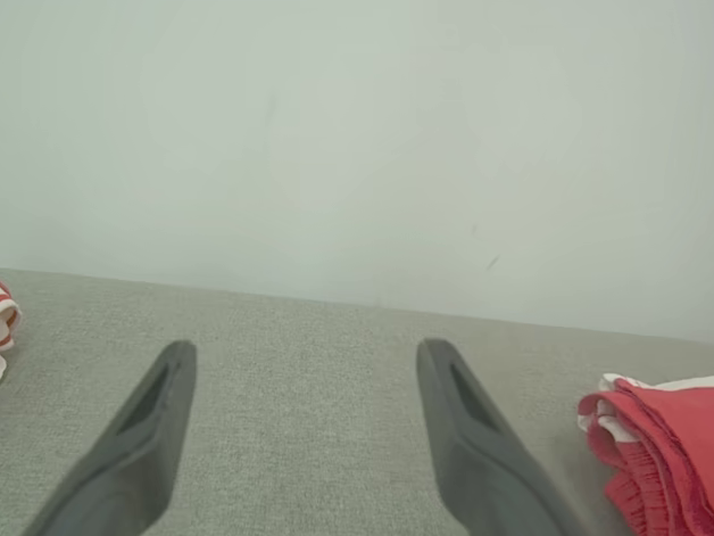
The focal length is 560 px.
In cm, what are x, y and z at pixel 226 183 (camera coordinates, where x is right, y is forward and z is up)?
(-13.6, 57.8, 8.7)

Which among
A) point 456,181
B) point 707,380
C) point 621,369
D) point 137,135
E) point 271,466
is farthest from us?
point 456,181

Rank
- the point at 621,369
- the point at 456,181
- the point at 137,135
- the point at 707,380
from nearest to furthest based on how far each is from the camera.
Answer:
the point at 707,380, the point at 621,369, the point at 137,135, the point at 456,181

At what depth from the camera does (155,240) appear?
586 mm

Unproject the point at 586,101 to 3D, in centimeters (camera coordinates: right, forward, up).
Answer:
(23.0, 60.1, 16.5)

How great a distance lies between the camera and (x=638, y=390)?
27.8 cm

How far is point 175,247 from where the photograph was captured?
59.2 cm

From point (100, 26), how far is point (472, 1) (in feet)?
1.138

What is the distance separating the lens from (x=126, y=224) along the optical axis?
0.576m

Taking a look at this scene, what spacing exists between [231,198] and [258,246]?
0.059 metres

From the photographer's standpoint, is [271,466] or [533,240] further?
[533,240]

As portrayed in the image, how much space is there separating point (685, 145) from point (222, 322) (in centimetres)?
53.3

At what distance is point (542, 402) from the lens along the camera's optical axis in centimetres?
35.2

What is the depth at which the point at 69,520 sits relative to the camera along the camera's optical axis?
63 millimetres

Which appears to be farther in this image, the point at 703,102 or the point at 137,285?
the point at 703,102

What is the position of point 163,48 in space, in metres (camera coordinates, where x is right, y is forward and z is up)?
(-0.183, 0.530, 0.207)

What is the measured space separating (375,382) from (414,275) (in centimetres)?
31.4

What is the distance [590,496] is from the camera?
10.79 inches

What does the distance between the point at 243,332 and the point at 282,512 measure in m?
0.164

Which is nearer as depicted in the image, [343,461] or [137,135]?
[343,461]

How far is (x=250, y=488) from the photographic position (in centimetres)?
23.7

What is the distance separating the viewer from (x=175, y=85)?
54.2 cm

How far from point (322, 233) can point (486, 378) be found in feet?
0.960
